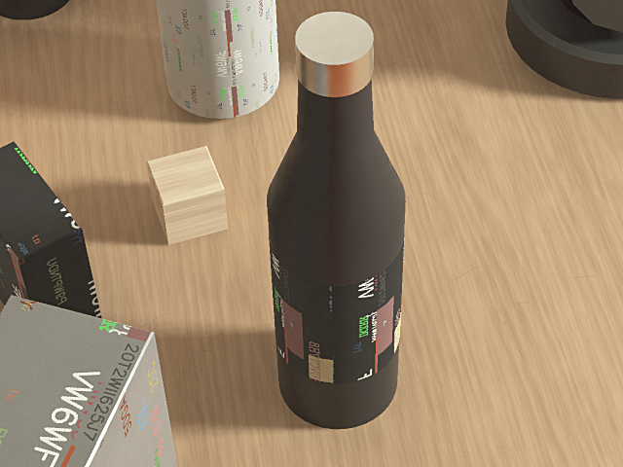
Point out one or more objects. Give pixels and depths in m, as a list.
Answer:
- box (40,241): 0.677 m
- cube (188,195): 0.766 m

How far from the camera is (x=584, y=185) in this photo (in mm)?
810

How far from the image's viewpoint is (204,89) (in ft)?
2.71

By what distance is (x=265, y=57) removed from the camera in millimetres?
823

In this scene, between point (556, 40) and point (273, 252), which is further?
point (556, 40)

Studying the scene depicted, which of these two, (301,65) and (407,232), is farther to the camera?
(407,232)

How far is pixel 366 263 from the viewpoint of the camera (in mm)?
615

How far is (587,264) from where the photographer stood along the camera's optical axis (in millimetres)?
774

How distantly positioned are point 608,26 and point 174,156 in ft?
0.84

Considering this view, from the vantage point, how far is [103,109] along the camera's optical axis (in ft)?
2.81

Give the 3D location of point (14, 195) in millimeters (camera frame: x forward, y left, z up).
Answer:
(696, 143, 19)

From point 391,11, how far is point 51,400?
46.7 centimetres

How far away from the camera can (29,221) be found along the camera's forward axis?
2.249 ft

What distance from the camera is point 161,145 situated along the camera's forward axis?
2.745ft

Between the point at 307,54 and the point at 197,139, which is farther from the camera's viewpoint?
the point at 197,139

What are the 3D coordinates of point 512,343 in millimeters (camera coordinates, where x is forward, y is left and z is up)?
(742, -103, -57)

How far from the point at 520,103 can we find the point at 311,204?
0.29 meters

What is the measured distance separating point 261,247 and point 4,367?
0.28 m
